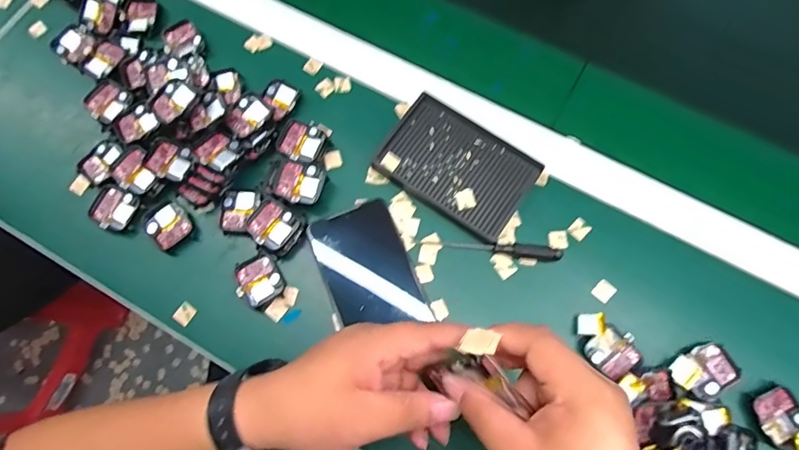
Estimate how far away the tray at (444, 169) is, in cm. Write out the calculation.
Edge pixels: (394, 129), (518, 207)
Physical size parallel to the image plane ≈ 13.9 cm
Size in pixels = √((518 − 394)² + (207 − 129)²) = 146 px
Focal length ≈ 460 px
Depth = focal length × physical size ÷ size in pixels = 460 × 13.9 ÷ 146 = 43.8 cm
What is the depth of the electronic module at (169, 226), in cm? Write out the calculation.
Edge pixels: (153, 240), (186, 211)
Physical size parallel to the image plane ≈ 4.0 cm
Size in pixels = √((186 − 153)² + (240 − 211)²) = 44 px
Depth = focal length × physical size ÷ size in pixels = 460 × 4.0 ÷ 44 = 41.8 cm
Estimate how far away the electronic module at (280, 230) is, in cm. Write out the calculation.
Edge pixels: (251, 215), (297, 243)
Physical size parallel to the image plane ≈ 4.9 cm
Size in pixels = √((297 − 251)² + (243 − 215)²) = 54 px
Depth = focal length × physical size ÷ size in pixels = 460 × 4.9 ÷ 54 = 41.7 cm
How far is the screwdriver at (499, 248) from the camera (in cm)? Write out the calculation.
Edge pixels: (420, 241), (562, 256)
Physical size parallel to the image plane ≈ 13.0 cm
Size in pixels = √((562 − 420)² + (256 − 241)²) = 143 px
Depth = focal length × physical size ÷ size in pixels = 460 × 13.0 ÷ 143 = 41.8 cm
